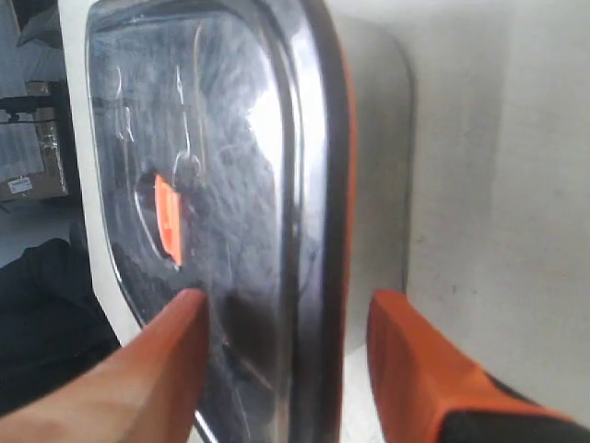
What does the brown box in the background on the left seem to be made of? It seems to be made of cardboard.
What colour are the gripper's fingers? Orange
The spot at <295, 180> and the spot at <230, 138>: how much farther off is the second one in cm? 2.0 centimetres
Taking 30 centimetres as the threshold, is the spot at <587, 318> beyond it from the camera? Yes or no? no
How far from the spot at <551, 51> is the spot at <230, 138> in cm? 8.8 centimetres
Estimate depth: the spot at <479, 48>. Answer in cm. 14.0 centimetres
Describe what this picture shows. A dark, glossy, rounded rectangular item with a small orange mark rests on a pale surface. Two gripper fingers reach in from the bottom of the picture, near the item. Part of a darker, cluttered background is visible along the left side.
